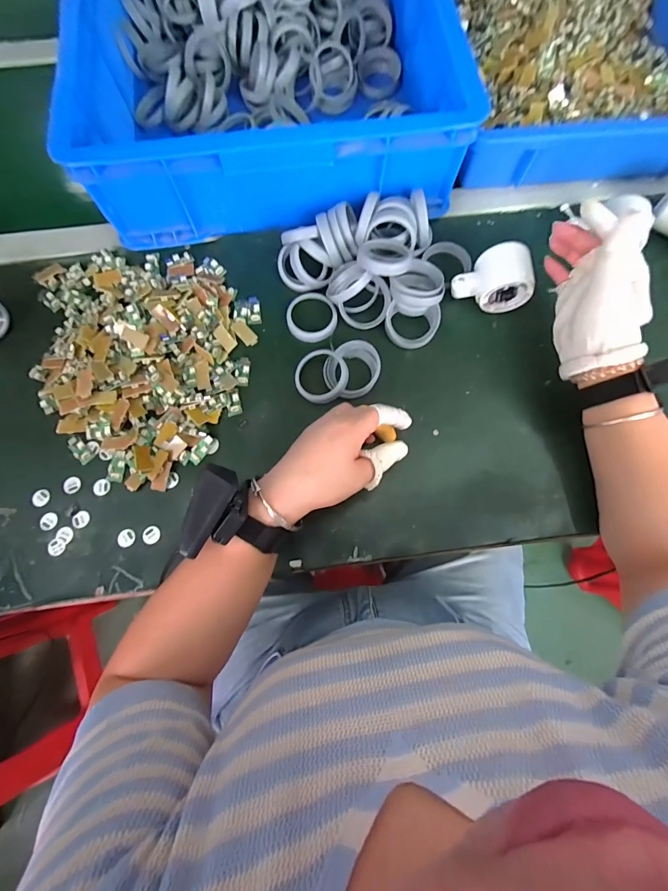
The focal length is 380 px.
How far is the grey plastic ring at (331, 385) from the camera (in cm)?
41.1
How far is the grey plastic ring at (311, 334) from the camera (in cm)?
44.1
